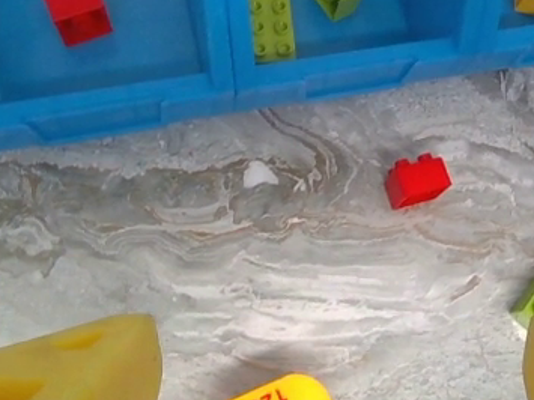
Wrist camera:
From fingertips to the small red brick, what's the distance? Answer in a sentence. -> The gap between the jaw tips and the small red brick is about 10.7 inches.
